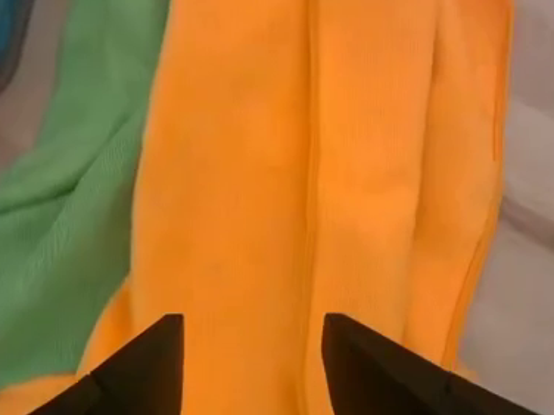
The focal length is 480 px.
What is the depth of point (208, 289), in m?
0.23
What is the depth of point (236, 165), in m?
0.23
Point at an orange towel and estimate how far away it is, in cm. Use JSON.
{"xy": [318, 189], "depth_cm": 21.2}
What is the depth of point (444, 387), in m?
0.07
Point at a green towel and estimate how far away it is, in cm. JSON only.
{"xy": [24, 264], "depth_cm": 24.6}
